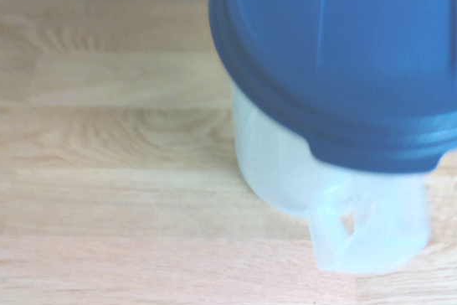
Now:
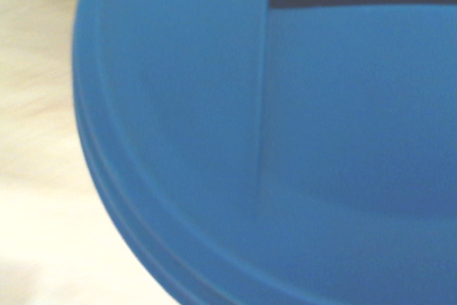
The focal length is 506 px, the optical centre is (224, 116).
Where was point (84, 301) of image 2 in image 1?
out of view
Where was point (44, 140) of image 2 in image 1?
out of view
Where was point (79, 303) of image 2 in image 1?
out of view
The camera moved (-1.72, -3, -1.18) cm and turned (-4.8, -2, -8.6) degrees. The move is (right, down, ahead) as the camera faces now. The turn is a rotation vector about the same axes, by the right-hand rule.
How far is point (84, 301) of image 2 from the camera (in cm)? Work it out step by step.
In image 1: out of view, so can't triangulate
Depth by eye: about 37.3 cm
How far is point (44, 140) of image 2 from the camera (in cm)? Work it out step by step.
In image 1: out of view, so can't triangulate
Depth by eye: about 40.1 cm
